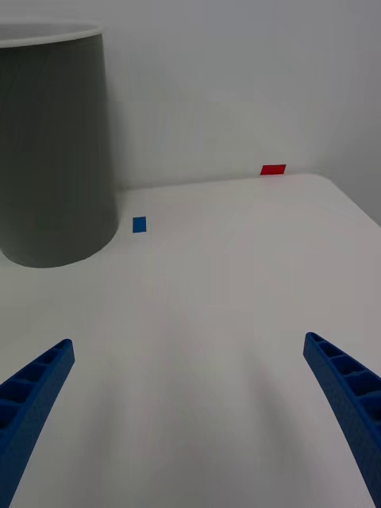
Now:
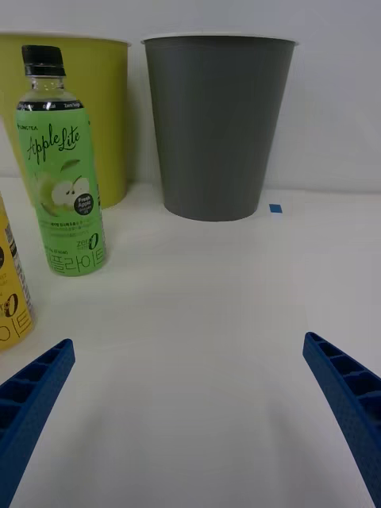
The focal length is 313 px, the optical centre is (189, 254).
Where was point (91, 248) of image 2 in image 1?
out of view
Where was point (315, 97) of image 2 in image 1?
[163, 78]
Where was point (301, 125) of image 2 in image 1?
[155, 113]
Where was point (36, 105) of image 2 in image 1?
out of view
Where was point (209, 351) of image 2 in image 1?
out of view
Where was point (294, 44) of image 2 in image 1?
[96, 37]
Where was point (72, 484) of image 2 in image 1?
out of view
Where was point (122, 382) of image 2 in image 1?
out of view
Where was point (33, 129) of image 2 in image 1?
out of view
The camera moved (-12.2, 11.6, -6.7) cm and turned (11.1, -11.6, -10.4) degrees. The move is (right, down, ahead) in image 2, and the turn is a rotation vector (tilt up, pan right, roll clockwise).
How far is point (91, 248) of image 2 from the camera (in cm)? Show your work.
Same point in image 1: out of view, so can't triangulate
Estimated depth ≈ 32.1 cm
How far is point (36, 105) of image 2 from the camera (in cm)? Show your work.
Same point in image 1: out of view, so can't triangulate
Estimated depth ≈ 24.7 cm
